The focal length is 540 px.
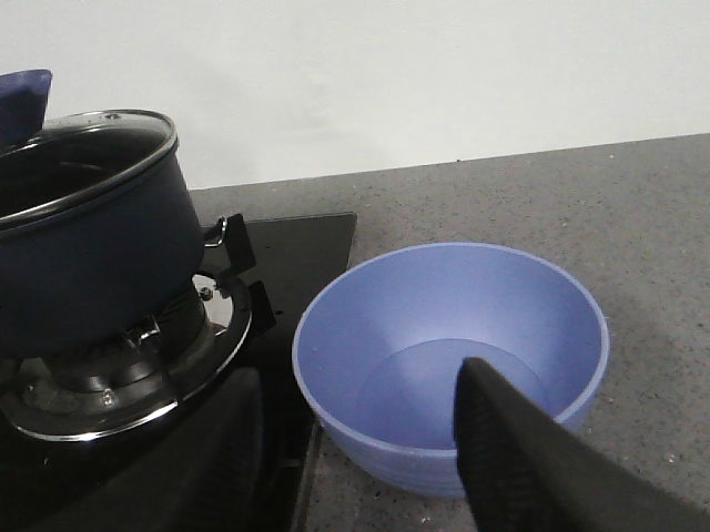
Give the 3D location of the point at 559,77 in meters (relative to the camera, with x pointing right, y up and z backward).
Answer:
(0.202, 0.179, -0.551)

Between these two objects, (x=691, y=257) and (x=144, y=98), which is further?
(x=144, y=98)

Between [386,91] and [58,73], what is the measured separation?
0.340 meters

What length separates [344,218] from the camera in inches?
20.37

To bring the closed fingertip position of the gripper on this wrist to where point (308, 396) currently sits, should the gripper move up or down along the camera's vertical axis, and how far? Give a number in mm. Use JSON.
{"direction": "down", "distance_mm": 30}

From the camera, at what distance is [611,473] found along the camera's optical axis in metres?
0.072

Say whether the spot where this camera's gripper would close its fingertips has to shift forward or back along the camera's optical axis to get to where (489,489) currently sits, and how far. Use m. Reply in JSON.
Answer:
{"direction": "back", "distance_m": 0.024}

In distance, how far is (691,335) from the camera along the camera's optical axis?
1.087 ft

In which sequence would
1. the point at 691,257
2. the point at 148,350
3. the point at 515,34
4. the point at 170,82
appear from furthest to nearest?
1. the point at 170,82
2. the point at 515,34
3. the point at 691,257
4. the point at 148,350

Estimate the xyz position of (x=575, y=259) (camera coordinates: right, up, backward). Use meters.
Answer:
(0.163, -0.004, -0.413)

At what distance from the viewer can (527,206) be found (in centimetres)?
48.9

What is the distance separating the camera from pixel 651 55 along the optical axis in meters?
0.536

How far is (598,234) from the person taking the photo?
1.431ft

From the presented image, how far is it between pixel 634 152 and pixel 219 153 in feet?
1.421

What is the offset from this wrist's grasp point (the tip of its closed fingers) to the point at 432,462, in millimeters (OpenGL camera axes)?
(27, -47, -90)

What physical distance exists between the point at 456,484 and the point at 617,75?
0.478 metres

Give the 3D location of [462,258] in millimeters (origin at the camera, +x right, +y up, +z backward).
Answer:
(62, -3, -328)

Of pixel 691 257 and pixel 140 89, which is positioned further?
pixel 140 89

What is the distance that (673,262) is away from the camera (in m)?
0.392

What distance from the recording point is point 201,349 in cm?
37.7

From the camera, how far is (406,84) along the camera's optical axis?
56.0 cm

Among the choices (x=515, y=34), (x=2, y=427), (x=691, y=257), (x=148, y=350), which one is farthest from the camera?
(x=515, y=34)

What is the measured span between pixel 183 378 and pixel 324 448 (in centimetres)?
11.0

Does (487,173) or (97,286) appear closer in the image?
(97,286)

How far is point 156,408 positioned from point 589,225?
0.354 m

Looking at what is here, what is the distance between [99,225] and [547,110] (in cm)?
46.2

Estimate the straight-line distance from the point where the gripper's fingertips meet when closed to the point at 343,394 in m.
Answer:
0.196
